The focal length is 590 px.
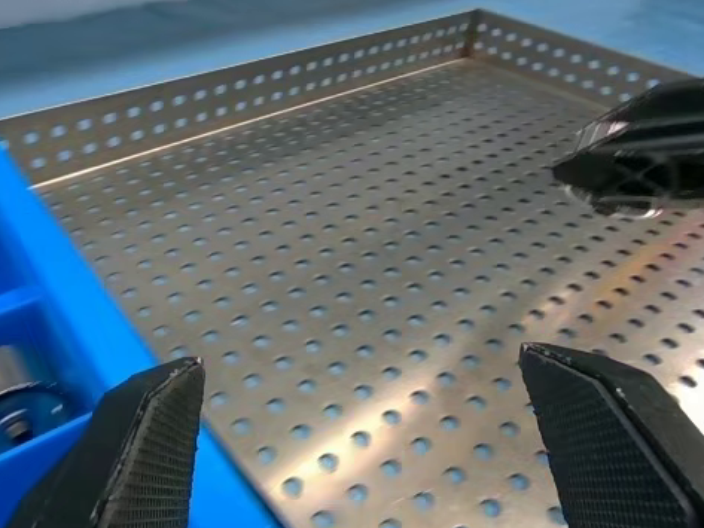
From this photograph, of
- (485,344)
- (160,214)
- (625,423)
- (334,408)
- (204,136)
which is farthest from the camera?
(204,136)

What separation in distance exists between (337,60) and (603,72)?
0.194 metres

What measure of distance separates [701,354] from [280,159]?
23.8cm

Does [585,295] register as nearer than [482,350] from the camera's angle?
No

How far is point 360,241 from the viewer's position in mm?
298

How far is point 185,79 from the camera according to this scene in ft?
1.149

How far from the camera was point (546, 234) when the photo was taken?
0.315 metres

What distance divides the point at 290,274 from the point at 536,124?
23.9 cm

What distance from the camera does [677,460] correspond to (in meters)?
0.068

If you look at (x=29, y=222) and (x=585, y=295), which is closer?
(x=29, y=222)

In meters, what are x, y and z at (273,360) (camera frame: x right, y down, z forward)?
(-0.031, 0.039, 0.231)

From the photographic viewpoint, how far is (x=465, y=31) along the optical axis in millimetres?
505

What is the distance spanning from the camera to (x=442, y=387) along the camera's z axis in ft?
0.746

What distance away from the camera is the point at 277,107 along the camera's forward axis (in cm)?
40.6

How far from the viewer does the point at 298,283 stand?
27.0 cm

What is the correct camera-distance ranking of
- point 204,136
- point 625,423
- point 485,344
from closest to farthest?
point 625,423
point 485,344
point 204,136

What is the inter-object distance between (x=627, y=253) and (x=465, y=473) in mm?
169

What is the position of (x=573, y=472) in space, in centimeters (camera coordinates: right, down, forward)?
(3.3, 3.2, 9.0)

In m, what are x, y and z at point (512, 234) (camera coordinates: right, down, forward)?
(0.083, -0.015, 0.314)

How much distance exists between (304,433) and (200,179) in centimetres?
18.1

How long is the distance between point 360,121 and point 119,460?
36.2 centimetres

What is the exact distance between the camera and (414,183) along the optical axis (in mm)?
347

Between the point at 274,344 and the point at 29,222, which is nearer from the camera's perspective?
the point at 29,222
